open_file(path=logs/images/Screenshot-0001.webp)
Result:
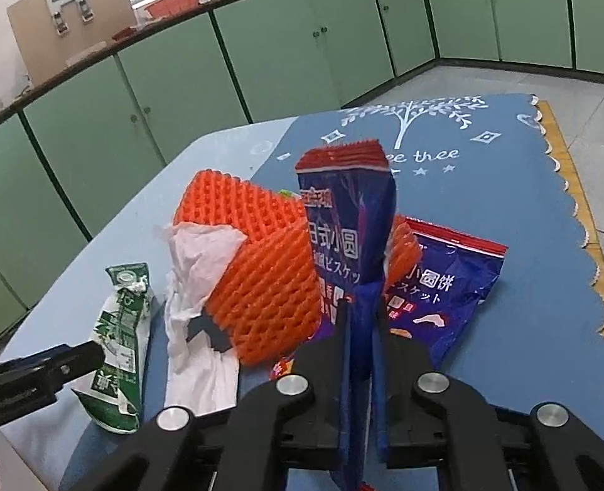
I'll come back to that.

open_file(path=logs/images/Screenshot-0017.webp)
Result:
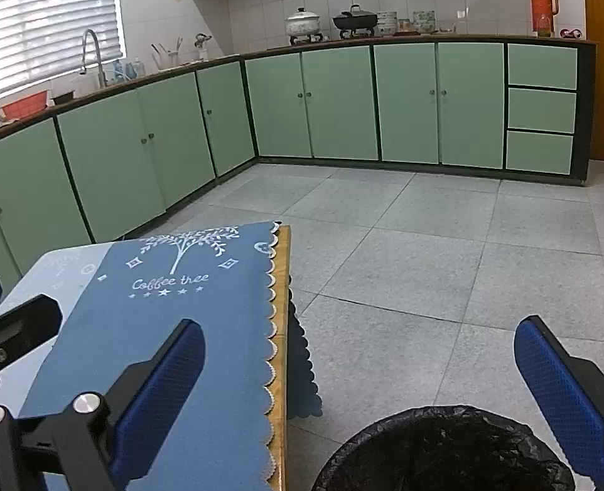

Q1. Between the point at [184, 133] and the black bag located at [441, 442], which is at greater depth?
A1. My answer is the point at [184, 133].

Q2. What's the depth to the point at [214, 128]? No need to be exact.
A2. Its depth is about 2.3 m.

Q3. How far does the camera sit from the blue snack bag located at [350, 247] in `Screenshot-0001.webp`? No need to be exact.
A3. It's 0.1 m away.

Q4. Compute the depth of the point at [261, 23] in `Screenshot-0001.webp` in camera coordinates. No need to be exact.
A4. About 1.5 m.

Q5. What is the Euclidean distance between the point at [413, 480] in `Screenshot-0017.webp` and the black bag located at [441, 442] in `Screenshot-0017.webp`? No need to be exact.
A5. About 0.1 m apart.

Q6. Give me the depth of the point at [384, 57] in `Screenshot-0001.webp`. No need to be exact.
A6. 2.0 m from the camera.

